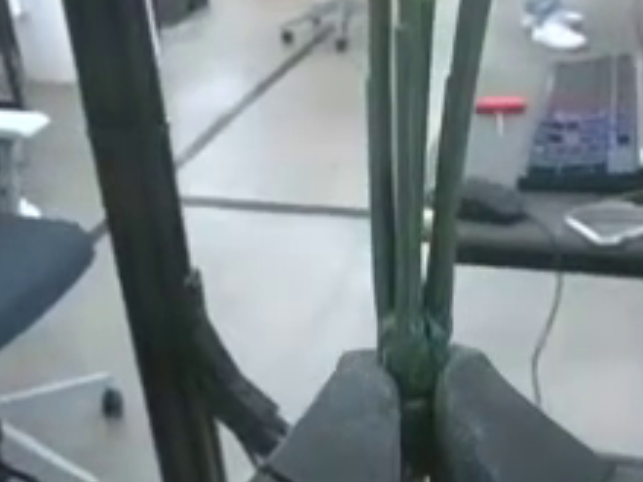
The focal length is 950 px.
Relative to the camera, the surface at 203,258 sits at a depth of 3.0 m.
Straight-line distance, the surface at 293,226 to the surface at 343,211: 0.2 m.
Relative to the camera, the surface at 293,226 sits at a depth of 3.2 m.
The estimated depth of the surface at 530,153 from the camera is 1.2 m.
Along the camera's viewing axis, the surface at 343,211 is 3.2 m out.
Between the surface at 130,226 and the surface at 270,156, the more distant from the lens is the surface at 270,156.
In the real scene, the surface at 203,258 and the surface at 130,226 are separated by 2.5 m, point to point.
